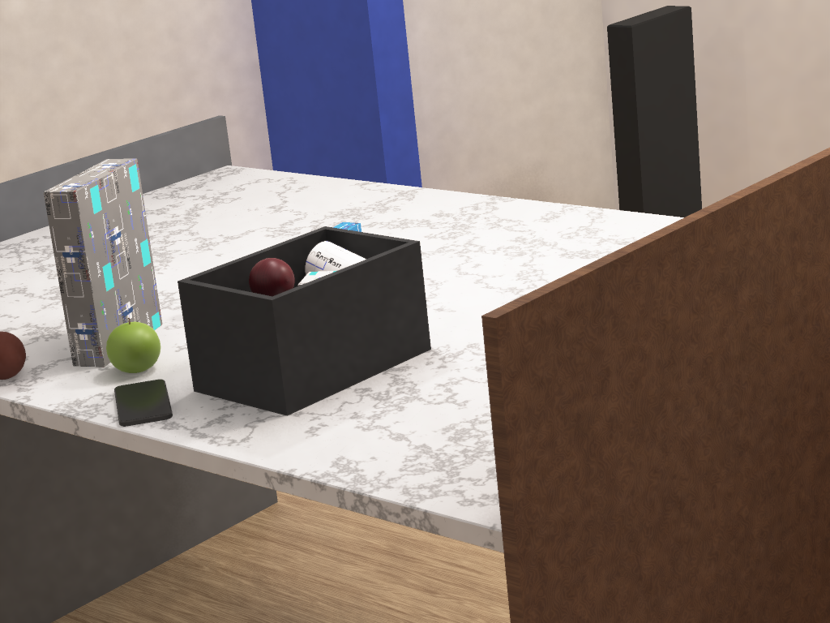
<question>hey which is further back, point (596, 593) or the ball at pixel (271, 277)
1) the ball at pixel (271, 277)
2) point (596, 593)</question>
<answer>1</answer>
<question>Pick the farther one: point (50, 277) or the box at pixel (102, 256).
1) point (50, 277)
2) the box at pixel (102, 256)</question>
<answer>1</answer>
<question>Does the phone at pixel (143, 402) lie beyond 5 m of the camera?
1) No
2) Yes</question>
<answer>1</answer>
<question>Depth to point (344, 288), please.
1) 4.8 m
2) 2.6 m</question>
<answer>2</answer>
